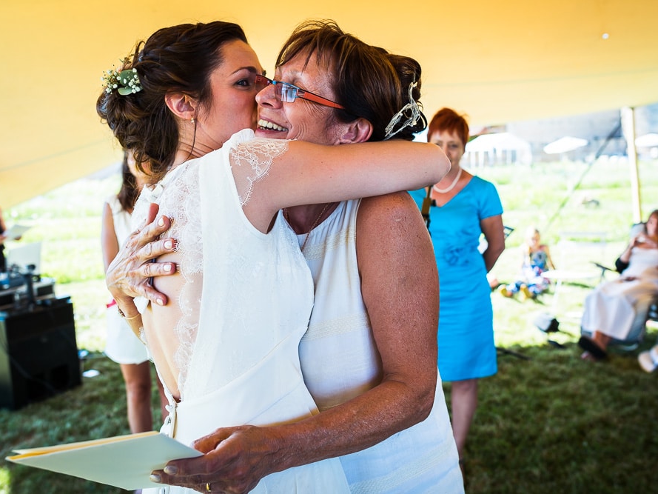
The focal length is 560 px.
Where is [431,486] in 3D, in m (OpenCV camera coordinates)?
(0.24, 0.55, 1.28)

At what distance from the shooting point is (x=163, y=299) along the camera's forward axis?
1131 millimetres

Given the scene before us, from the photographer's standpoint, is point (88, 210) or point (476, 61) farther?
point (88, 210)

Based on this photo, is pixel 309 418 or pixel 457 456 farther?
pixel 457 456

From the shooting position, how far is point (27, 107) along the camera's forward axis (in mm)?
3484

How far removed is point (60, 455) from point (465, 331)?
275cm

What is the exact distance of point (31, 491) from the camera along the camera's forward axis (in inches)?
132

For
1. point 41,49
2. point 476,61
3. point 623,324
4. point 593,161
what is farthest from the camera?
point 593,161

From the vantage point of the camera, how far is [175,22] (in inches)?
122

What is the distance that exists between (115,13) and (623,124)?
22.0ft

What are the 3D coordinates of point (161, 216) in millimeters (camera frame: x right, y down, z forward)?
(-334, -61, 1128)

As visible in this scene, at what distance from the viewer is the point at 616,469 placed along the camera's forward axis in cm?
334

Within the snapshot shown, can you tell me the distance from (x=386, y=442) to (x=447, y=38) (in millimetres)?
3269

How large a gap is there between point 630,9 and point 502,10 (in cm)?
90

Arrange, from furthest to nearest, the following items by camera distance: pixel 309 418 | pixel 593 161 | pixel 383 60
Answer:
1. pixel 593 161
2. pixel 383 60
3. pixel 309 418

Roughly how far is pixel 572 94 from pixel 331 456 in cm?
559

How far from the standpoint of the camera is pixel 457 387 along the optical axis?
3321mm

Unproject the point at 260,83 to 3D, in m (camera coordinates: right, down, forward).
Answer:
(-0.20, -0.48, 1.64)

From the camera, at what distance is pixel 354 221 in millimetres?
1214

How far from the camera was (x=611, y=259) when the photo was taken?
8.92 meters

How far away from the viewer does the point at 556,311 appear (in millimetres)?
6850

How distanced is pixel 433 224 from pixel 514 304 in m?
4.21

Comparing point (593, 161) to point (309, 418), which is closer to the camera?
point (309, 418)
